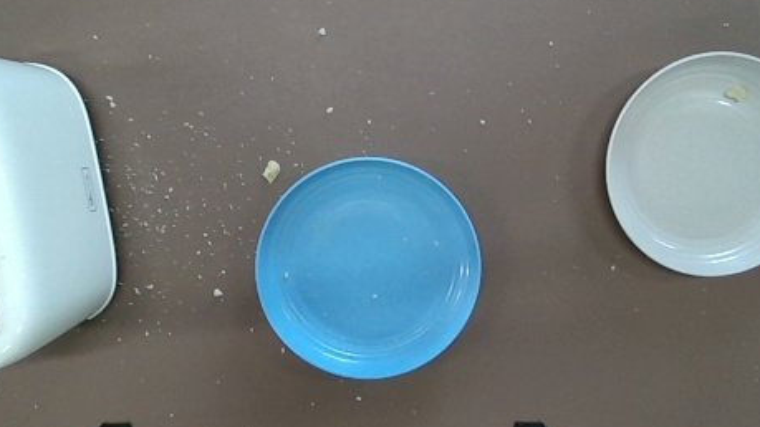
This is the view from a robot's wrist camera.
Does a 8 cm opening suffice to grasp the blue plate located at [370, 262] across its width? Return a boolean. false
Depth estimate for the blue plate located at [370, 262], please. Somewhere near 22.8 in.
